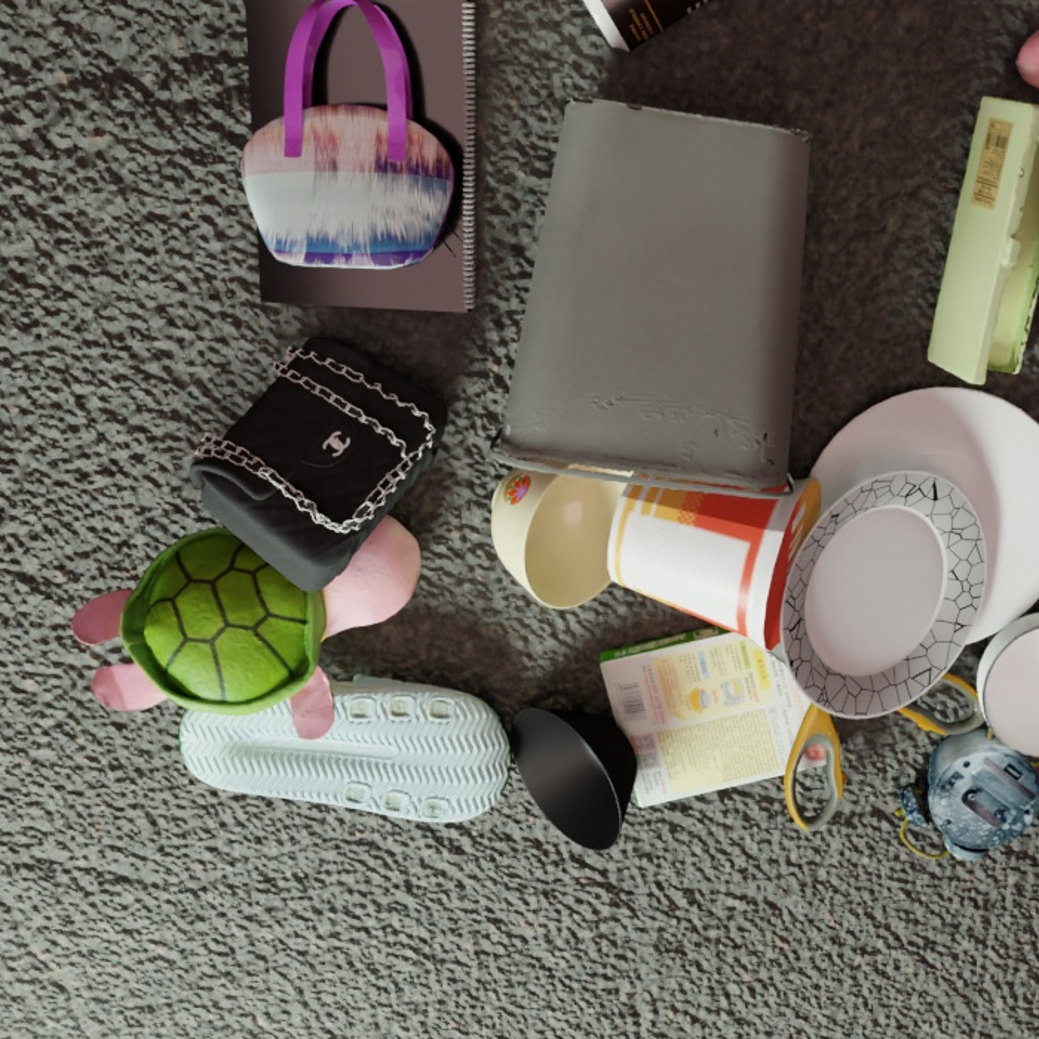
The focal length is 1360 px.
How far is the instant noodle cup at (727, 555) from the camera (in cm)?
96.8
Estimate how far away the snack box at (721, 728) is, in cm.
106.7
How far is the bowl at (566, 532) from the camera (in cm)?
98.0
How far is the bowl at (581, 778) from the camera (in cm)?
105.1
